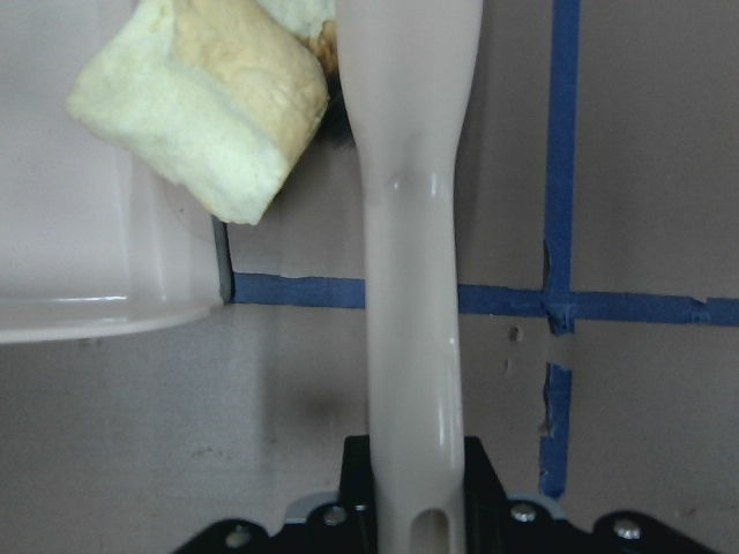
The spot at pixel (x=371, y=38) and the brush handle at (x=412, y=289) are 0.065 metres apart.
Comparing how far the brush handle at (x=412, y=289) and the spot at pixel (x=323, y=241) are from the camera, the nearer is the brush handle at (x=412, y=289).
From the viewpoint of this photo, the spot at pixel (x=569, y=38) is 0.188 metres away.
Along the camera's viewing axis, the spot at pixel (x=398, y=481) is 0.133 metres out.
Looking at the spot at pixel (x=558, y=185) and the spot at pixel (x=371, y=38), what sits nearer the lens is the spot at pixel (x=371, y=38).
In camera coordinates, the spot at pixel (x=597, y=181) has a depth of 0.189 metres.
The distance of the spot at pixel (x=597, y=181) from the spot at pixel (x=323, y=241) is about 0.098 metres.
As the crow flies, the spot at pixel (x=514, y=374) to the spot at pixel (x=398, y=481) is 0.070 metres.
